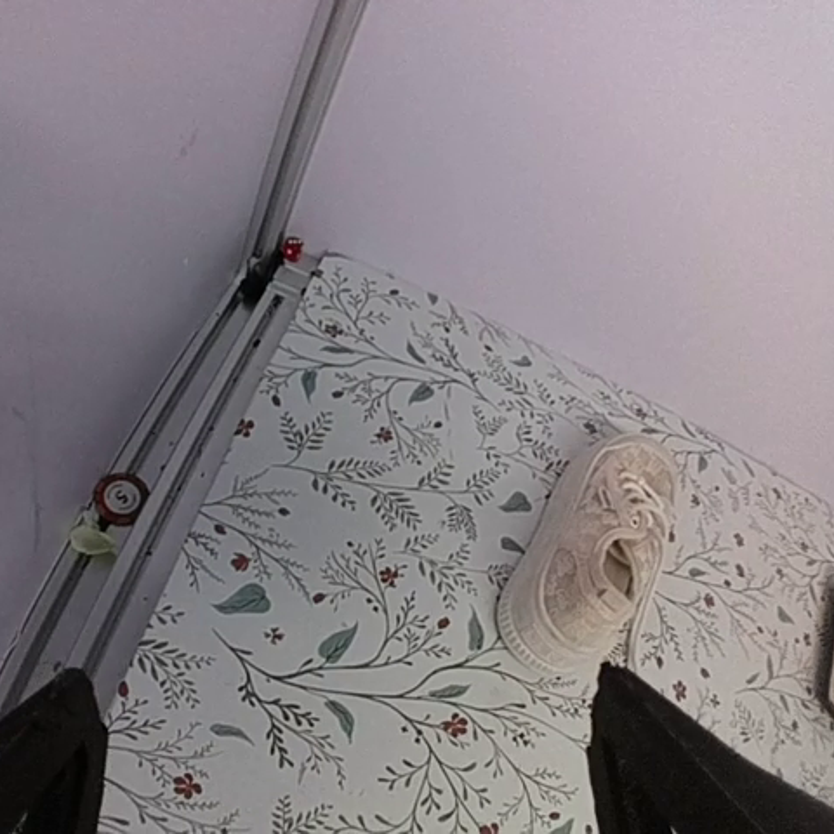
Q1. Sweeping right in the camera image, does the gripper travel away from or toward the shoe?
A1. Toward

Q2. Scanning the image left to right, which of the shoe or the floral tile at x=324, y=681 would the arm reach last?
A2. The shoe

